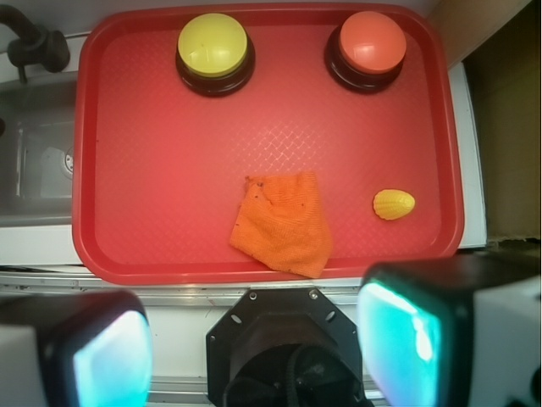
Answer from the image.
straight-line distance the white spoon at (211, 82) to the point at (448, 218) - Not in this picture.
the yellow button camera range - 27.6 centimetres.
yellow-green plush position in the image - Not visible.
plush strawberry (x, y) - Plush strawberry not found.
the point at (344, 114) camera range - 30.8 centimetres.
